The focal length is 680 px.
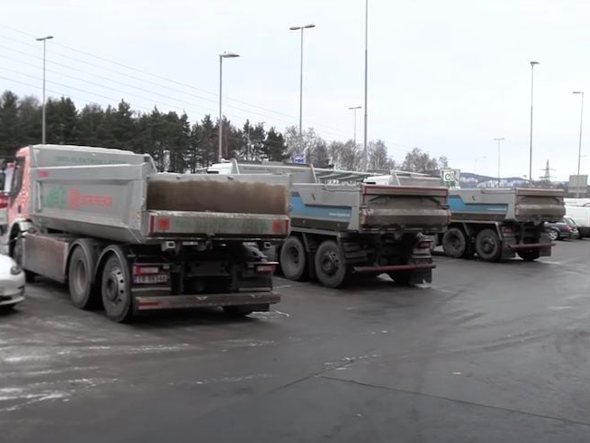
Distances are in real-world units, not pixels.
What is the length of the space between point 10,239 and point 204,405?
9.75 meters

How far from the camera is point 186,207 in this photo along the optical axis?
9483 millimetres

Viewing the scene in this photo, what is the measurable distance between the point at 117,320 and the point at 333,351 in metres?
3.35

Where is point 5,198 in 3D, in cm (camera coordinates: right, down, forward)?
(-653, -51, 1531)

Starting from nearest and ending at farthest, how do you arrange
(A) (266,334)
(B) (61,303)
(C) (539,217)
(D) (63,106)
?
(A) (266,334) → (B) (61,303) → (C) (539,217) → (D) (63,106)

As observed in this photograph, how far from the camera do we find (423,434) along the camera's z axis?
5.13 meters

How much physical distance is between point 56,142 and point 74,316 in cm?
4339

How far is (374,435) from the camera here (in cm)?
511

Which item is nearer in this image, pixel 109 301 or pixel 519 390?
pixel 519 390

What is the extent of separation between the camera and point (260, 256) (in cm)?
1062

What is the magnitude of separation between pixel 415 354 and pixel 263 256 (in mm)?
3352

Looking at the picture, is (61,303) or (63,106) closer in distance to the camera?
(61,303)

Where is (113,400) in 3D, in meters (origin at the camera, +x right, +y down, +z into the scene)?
(-1.59, 1.57, 5.94)

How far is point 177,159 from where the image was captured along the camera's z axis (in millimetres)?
45222

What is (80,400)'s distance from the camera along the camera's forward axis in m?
5.91

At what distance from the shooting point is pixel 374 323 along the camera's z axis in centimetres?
1042

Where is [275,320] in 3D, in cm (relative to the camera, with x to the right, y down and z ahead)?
(-30, 153, 1054)

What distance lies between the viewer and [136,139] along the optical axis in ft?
160

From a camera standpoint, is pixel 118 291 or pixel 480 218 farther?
pixel 480 218

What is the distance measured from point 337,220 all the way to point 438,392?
8.22 metres

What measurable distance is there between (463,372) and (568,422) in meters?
1.73

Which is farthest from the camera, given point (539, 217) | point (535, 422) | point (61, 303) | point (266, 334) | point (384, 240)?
point (539, 217)

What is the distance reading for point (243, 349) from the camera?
8.31m
